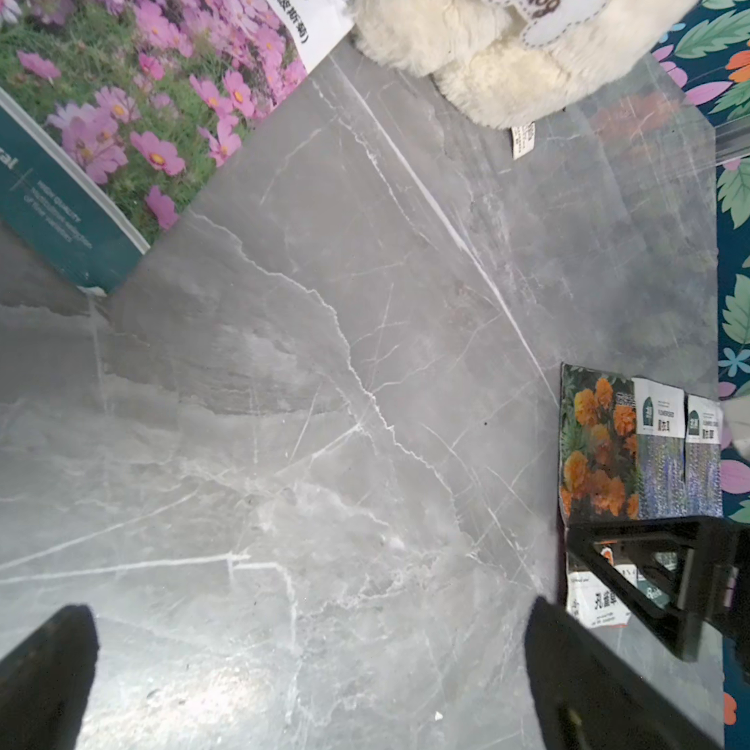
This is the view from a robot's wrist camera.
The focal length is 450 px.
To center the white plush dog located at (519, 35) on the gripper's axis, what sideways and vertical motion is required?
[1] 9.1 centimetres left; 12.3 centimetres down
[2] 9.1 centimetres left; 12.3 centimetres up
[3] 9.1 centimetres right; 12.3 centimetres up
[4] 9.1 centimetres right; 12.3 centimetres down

3

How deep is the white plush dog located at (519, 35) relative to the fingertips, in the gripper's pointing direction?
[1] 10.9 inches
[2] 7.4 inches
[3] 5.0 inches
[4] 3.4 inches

2

